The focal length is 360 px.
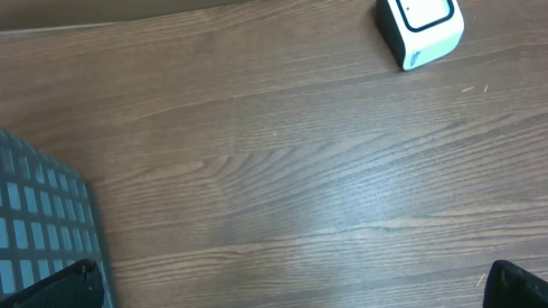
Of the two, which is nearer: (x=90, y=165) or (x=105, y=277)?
(x=105, y=277)

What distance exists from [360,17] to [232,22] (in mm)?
204

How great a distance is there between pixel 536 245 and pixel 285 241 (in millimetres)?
325

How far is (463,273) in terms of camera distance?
453 mm

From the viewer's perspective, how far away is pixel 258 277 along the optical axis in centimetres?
47.9

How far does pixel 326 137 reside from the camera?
0.518 meters

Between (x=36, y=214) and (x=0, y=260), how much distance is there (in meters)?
0.082

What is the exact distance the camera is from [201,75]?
564 mm

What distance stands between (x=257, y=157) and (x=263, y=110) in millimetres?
72

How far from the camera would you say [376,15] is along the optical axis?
0.562m

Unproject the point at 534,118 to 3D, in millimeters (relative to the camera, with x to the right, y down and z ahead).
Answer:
(369, -51, 495)

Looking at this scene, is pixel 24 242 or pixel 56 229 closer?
pixel 24 242

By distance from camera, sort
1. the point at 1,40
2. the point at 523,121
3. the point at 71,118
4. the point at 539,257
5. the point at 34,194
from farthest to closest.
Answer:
the point at 1,40, the point at 71,118, the point at 523,121, the point at 539,257, the point at 34,194

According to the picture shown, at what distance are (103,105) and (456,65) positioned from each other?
0.539 metres

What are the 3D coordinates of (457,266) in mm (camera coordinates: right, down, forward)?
(237, 144, 456)

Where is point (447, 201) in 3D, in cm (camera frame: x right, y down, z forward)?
(23.4, 6.3, 47.8)

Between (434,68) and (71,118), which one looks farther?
(71,118)

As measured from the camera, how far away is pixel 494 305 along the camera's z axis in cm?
8.6

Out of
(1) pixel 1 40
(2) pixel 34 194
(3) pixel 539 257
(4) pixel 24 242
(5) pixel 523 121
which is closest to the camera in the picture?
(4) pixel 24 242

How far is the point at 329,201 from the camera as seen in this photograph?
1.622 ft

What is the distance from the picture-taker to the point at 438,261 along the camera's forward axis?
18.10 inches

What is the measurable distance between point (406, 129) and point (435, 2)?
0.569ft

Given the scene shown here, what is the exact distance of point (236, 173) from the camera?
51.8 cm
